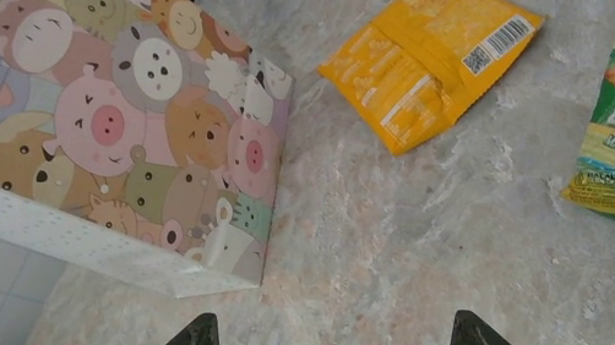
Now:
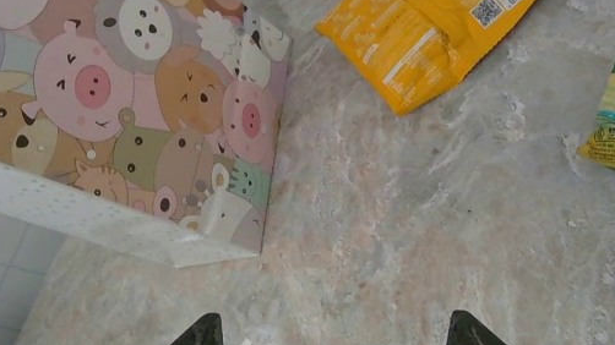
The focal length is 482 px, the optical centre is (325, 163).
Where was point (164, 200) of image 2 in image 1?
[171, 232]
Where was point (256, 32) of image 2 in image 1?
[261, 72]
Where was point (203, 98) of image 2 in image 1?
[210, 135]
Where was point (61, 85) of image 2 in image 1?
[79, 123]
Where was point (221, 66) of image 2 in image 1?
[227, 105]
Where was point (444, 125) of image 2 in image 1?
[437, 165]
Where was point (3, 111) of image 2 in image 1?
[25, 149]
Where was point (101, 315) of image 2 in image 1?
[100, 344]
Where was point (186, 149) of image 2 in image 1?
[193, 184]
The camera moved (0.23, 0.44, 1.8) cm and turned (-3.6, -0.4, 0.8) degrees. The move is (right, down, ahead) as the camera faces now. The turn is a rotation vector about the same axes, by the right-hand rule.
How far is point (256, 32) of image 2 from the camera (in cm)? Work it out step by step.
Same point in image 1: (261, 72)
Lens distortion: small
With the camera's turn undone = (261, 72) rotated by (3.6, 0.4, -0.8) degrees = (262, 41)
Parallax in y = 41 - 32 = 9 px, too small to triangulate
Depth by eye ≈ 41.3 cm
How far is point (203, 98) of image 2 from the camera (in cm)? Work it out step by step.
Same point in image 1: (210, 135)
Lens distortion: small
With the camera's turn undone = (210, 135) rotated by (3.6, 0.4, -0.8) degrees = (212, 106)
Parallax in x = 212 - 203 = 9 px, too small to triangulate
Depth by eye ≈ 35.2 cm
